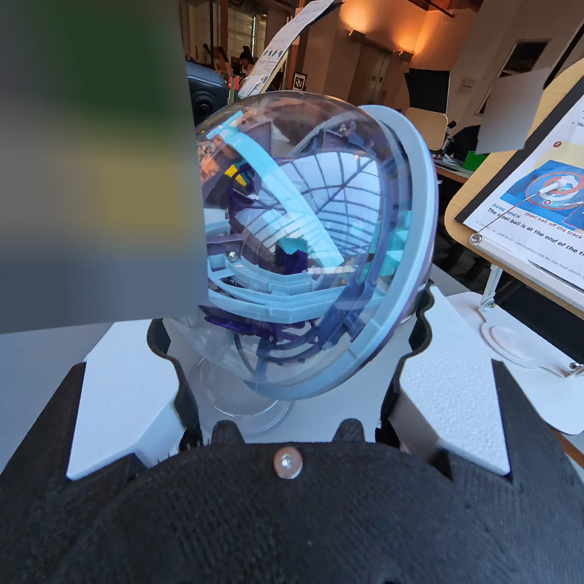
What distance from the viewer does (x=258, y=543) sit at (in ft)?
0.132

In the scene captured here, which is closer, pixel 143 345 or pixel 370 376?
pixel 143 345

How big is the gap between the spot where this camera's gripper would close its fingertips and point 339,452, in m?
0.112

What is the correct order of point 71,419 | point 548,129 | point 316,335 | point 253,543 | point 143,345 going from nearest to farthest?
point 253,543
point 71,419
point 143,345
point 316,335
point 548,129

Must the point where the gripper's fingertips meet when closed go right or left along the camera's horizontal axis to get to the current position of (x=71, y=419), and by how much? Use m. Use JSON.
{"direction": "left", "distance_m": 0.054}

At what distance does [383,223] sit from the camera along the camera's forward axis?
3.94 inches

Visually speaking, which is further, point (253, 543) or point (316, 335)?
point (316, 335)

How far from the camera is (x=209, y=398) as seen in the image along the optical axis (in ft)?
0.797

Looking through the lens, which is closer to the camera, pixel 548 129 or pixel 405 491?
pixel 405 491

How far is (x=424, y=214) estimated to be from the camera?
9.4 cm

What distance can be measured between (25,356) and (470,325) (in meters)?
0.577

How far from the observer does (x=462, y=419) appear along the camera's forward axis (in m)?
0.061

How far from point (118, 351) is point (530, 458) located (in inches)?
4.51

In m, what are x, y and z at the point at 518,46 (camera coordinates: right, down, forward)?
(3.004, -3.257, 3.246)

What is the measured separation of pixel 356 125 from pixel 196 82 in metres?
0.164

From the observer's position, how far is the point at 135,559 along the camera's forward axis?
0.039 meters

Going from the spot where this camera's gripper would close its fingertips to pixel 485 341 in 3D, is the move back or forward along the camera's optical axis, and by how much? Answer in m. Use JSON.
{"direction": "forward", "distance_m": 0.222}

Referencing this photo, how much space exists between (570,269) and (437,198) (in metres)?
0.280

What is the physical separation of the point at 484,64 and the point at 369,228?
18.264 feet

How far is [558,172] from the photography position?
10.87 inches

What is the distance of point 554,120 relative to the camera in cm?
28.4

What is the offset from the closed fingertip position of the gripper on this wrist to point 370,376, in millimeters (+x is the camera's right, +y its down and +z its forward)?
(96, 115, 143)

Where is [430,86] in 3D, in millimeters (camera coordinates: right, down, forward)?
(871, -1292, 1541)

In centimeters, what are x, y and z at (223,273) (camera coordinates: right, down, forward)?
(-3.0, -0.8, 10.7)

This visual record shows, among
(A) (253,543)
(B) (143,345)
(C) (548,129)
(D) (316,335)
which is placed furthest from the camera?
(C) (548,129)

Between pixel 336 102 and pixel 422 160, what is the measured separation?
4.9cm

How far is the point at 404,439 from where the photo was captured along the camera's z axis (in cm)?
6.8
